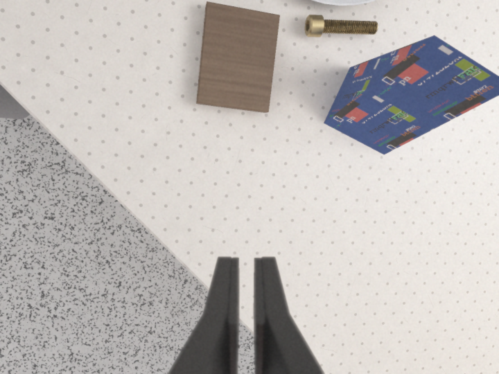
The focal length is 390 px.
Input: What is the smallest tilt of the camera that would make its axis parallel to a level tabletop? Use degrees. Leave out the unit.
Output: 76
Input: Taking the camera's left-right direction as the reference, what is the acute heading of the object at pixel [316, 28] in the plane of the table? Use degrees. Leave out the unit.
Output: 1
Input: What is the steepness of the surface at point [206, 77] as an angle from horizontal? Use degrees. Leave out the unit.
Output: 0
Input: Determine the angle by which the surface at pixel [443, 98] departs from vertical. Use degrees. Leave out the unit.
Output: 26
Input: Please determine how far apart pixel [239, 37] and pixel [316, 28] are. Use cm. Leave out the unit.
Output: 5.7
